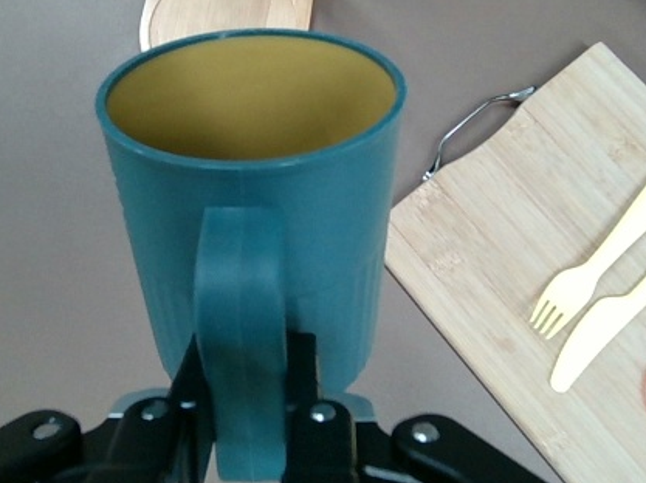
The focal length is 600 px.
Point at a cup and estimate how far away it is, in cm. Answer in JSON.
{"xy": [251, 135], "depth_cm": 20.2}
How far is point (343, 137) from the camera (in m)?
0.19
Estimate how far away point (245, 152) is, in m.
0.20
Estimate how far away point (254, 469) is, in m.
0.14
